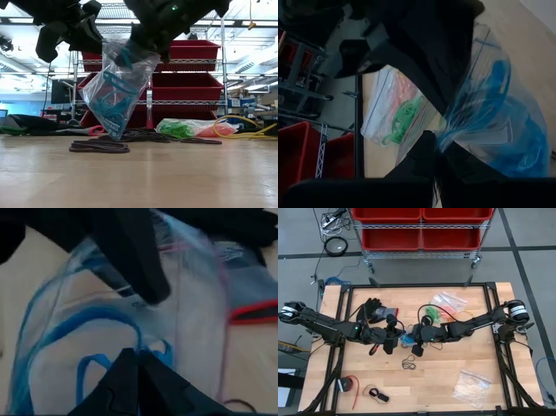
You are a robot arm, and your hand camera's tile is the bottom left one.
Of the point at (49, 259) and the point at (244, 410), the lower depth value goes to the point at (244, 410).
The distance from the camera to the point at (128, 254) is 0.089 meters.
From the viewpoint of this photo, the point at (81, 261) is 0.096 meters away.
